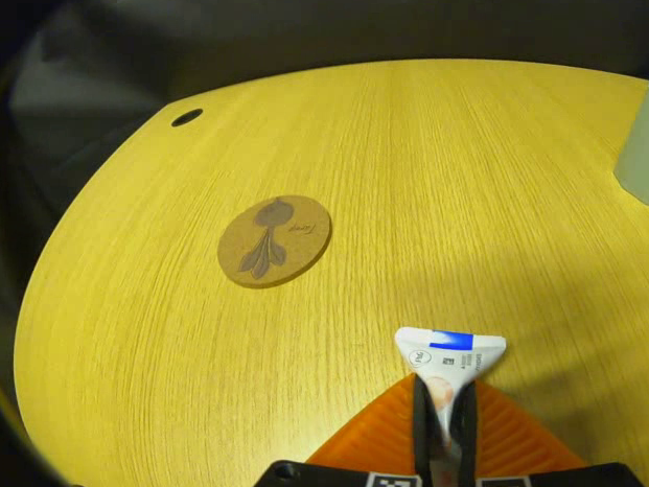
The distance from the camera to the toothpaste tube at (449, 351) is 0.13 meters.
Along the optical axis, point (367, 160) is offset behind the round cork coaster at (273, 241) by 0.04 meters.
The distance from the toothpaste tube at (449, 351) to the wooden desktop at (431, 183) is 0.14 meters.
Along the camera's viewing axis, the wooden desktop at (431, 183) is 0.22 meters out.
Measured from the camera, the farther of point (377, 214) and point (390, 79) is point (390, 79).
